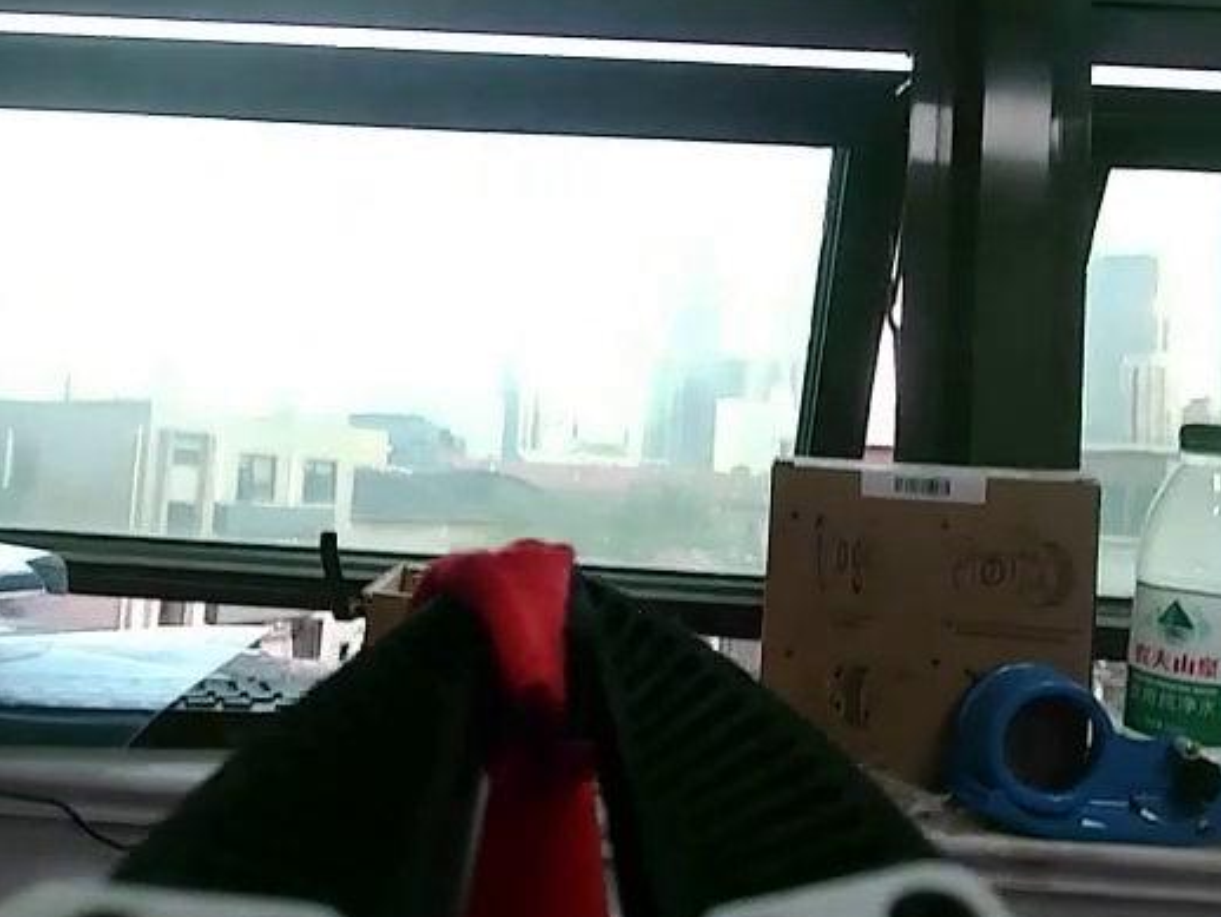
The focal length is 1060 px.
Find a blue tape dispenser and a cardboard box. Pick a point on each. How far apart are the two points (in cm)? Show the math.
Blue tape dispenser: pixel (1144, 790), depth ~ 57.5 cm
Cardboard box: pixel (918, 578), depth ~ 61.2 cm
Gap across the image ~ 15.5 cm
Depth gap = 61.2 - 57.5 = 3.7 cm
Straight-line distance = sqrt(gap across the image**2 + depth gap**2) = sqrt(15.5**2 + 3.7**2) = 15.9 cm
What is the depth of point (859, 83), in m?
0.86
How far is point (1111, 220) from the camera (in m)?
0.89
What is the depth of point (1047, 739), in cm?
58.6
